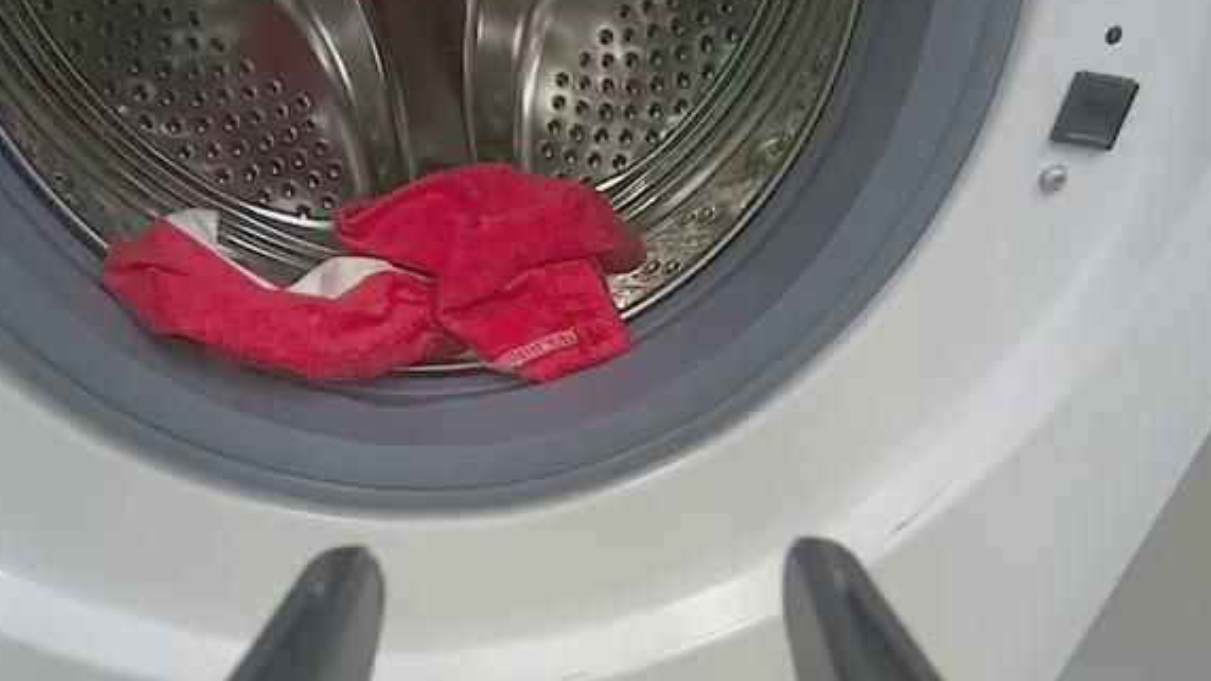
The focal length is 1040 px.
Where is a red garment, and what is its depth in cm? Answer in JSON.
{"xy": [507, 234], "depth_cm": 39.3}
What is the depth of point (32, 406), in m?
0.323
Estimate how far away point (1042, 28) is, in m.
0.302
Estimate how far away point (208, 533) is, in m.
0.361
